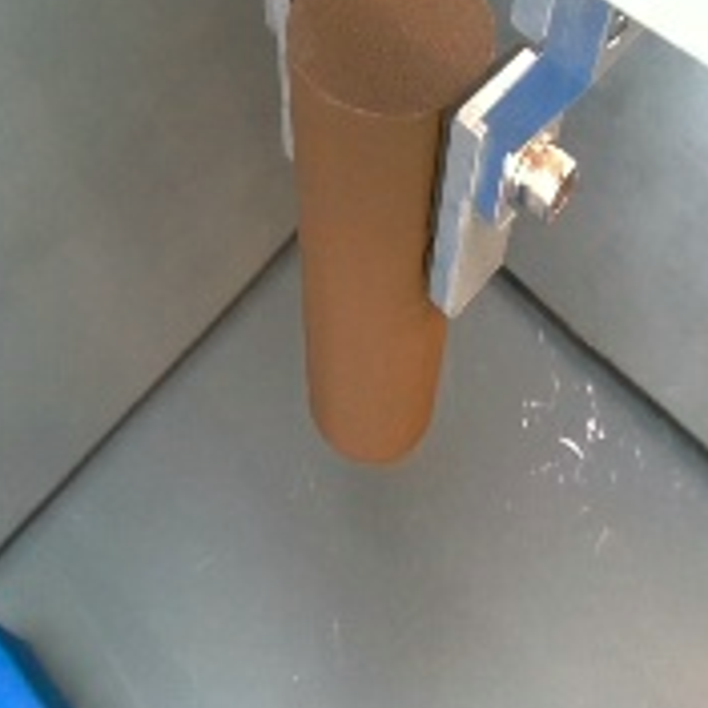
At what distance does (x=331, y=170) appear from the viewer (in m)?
0.12

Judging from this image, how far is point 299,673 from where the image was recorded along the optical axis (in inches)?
11.18

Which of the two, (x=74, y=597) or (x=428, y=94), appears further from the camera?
(x=74, y=597)

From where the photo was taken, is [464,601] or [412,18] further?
[464,601]

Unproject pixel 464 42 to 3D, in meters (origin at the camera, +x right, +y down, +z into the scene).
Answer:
(0.021, -0.045, 0.121)

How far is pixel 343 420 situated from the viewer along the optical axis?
0.18m

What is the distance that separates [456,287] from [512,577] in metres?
0.20

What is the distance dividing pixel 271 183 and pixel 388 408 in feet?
0.68

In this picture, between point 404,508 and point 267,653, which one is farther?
point 404,508

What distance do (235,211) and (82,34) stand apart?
99 mm

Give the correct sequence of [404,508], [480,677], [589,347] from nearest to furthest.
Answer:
1. [480,677]
2. [404,508]
3. [589,347]

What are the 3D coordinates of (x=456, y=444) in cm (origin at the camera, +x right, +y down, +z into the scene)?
(5.3, 3.5, 32.9)

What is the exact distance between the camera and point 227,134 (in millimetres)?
336

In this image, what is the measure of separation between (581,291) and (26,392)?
28.5cm

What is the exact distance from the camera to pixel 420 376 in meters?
0.17

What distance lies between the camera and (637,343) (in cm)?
33.1

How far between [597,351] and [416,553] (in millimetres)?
136

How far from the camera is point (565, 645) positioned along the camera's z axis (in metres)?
0.29

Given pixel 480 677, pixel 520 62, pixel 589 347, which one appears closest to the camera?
pixel 520 62

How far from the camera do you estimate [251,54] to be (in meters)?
0.34

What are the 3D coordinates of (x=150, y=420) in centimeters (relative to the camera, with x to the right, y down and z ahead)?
(-10.6, 2.6, 32.9)

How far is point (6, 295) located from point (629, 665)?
31.1 centimetres

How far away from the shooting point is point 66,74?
0.943ft
